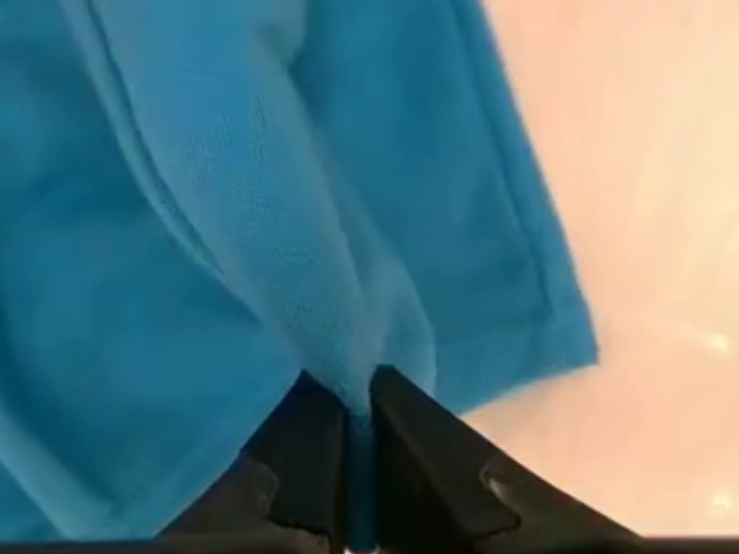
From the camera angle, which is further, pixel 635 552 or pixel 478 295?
pixel 478 295

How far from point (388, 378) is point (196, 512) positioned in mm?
44

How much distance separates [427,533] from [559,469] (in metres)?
0.125

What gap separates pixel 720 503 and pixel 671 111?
0.105 metres

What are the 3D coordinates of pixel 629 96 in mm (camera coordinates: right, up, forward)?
(68, 48, 192)

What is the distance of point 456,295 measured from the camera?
0.173m

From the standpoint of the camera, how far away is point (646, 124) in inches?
7.57

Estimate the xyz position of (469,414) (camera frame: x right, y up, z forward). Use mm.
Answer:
(25, -35, 178)

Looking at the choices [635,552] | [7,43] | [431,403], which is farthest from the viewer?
[7,43]

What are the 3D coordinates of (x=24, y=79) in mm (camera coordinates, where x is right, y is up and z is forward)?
(-82, 47, 154)

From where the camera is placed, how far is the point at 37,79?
15.5 cm

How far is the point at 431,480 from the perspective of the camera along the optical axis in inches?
2.75

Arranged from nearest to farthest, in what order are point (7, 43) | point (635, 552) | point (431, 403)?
point (635, 552), point (431, 403), point (7, 43)

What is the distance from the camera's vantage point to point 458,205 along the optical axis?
0.173 m

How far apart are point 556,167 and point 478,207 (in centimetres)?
2.9

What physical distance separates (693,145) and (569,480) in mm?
95

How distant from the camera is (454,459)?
0.246ft

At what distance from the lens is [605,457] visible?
0.615 ft

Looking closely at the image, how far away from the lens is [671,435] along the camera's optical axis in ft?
0.626

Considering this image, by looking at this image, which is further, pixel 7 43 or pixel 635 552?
pixel 7 43

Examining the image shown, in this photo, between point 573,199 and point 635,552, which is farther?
point 573,199

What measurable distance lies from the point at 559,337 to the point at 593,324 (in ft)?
0.051

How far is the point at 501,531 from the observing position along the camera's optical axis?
6.1 centimetres
